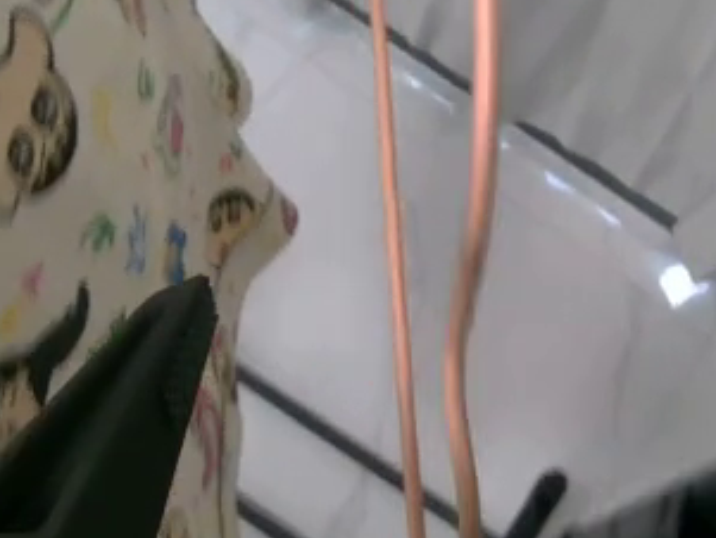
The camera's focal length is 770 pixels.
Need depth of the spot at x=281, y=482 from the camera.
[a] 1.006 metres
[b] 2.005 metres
[a]
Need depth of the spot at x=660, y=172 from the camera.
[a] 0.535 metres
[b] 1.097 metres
[b]
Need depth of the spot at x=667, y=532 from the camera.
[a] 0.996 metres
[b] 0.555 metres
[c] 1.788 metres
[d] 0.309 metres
[d]
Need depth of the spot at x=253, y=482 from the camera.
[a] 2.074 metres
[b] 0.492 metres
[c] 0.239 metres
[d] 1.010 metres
[d]
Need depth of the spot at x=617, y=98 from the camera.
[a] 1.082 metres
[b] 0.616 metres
[a]
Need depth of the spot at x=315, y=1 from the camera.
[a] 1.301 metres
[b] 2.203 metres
[a]
